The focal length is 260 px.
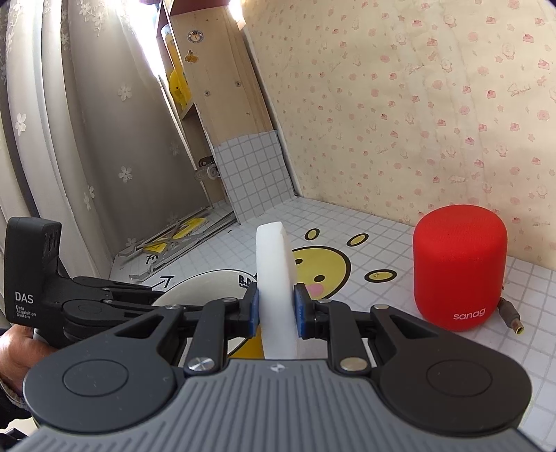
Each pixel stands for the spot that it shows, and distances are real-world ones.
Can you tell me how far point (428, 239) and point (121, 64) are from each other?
669 mm

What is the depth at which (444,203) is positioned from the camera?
25.7 cm

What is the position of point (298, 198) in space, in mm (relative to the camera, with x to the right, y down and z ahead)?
(41, -61, 542)

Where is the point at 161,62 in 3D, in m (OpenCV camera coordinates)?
(-0.306, -0.428, 0.525)

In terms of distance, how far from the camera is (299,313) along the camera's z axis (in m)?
0.10

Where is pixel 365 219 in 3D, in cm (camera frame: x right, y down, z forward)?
(12.8, -1.1, 37.0)

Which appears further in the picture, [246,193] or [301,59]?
[246,193]

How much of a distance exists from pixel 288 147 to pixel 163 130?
0.33 meters

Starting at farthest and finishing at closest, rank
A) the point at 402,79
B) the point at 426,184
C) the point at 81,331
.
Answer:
the point at 426,184 → the point at 402,79 → the point at 81,331

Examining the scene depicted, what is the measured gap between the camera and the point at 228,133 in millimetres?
456

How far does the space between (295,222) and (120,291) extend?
30.1cm

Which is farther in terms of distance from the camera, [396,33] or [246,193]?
[246,193]

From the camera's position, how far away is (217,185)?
0.67 metres

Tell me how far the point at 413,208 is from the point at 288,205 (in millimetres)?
264

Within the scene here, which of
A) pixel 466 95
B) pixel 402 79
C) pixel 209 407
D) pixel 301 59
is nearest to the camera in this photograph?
pixel 209 407

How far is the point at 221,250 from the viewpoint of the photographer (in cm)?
42.9

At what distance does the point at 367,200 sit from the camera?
37.9cm

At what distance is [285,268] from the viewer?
0.449ft

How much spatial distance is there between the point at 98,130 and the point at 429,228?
0.64 meters

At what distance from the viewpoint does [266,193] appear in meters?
0.52

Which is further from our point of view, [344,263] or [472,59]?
[344,263]

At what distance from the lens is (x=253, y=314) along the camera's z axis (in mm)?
100

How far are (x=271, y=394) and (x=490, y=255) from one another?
156 mm
